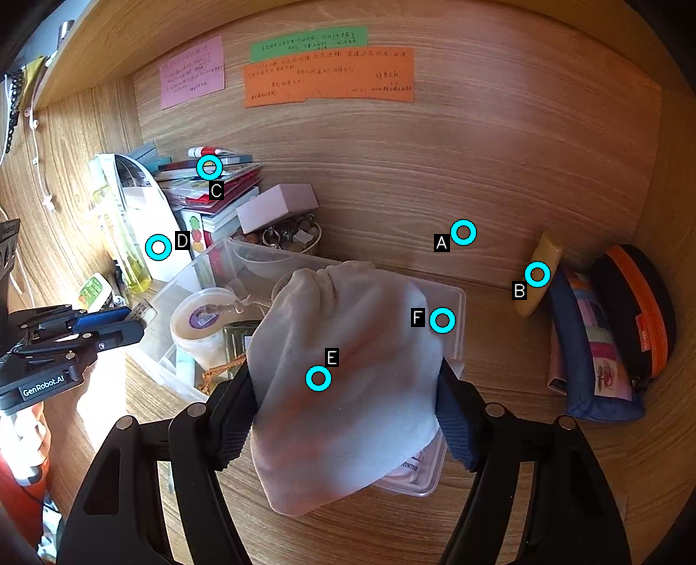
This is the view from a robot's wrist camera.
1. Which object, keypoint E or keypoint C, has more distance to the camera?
Keypoint C lies farther out.
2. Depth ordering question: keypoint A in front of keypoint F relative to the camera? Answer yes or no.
no
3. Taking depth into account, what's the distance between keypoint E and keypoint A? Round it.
28 centimeters or so.
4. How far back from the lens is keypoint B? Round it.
24 centimeters.
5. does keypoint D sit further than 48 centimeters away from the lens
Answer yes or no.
no
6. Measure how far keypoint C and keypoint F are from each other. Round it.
My estimate is 32 centimeters.
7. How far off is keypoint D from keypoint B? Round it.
Best guess: 47 centimeters.
